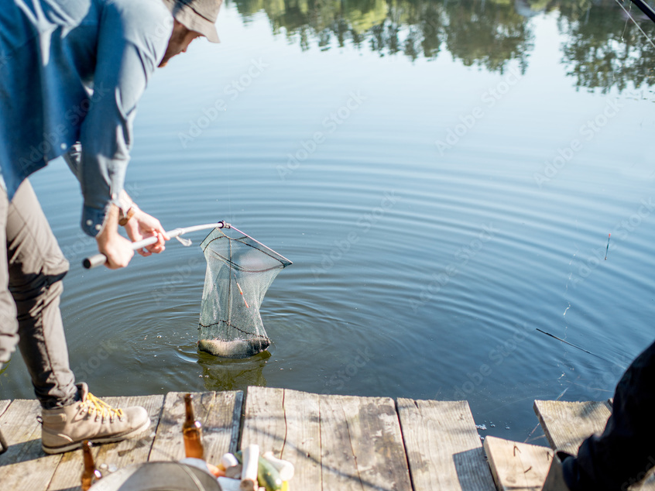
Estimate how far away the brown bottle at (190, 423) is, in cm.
244.3
